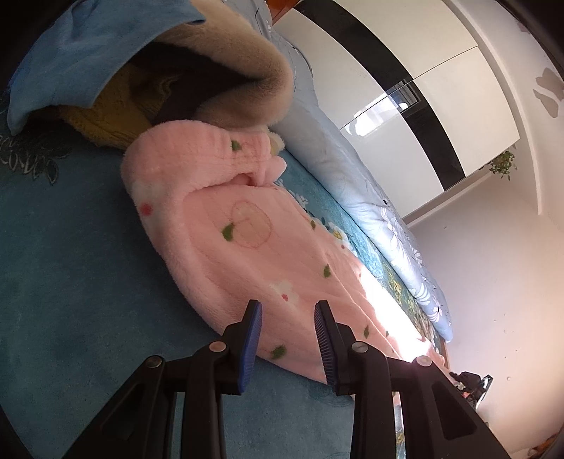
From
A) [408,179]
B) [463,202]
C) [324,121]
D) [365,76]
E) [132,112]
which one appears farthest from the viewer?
[463,202]

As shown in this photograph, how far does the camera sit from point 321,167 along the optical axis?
0.466 meters

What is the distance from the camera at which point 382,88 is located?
1.180 metres

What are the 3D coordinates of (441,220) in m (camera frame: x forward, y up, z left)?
(2.726, 0.441, -2.419)

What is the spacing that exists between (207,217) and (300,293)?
0.104 m

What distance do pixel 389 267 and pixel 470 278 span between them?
2.213 meters

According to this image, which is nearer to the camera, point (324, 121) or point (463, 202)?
point (324, 121)

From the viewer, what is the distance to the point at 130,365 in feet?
0.293

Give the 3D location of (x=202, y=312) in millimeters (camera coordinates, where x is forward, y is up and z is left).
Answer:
(122, -39, 51)

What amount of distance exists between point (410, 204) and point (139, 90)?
2.091 m

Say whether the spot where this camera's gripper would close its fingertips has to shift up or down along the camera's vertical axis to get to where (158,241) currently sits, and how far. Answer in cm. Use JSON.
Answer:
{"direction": "up", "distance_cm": 3.9}

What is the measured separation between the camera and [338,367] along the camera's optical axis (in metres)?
0.071

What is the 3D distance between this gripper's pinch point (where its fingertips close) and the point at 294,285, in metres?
0.061

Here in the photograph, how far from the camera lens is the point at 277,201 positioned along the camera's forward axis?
0.712 feet

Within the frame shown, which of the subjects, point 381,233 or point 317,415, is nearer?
point 317,415

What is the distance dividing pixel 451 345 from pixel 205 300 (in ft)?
7.970

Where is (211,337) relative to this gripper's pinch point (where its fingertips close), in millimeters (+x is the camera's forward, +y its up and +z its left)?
(10, -28, 53)

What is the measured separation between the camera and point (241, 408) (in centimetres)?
12.4

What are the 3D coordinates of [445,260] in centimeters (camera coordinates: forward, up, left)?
(229.0, -14.1, -209.4)

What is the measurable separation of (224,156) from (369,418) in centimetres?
17.1

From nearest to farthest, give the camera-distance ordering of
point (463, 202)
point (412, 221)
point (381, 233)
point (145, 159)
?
point (145, 159), point (381, 233), point (463, 202), point (412, 221)

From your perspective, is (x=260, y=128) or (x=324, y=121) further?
(x=324, y=121)

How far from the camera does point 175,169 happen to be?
0.357 feet

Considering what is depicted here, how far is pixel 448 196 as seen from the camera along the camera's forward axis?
9.034 feet

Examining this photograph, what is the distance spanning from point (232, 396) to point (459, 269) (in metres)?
2.885

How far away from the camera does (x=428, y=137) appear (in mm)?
1328

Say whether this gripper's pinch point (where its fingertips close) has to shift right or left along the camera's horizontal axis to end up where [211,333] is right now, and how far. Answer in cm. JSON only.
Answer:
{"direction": "left", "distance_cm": 5.3}
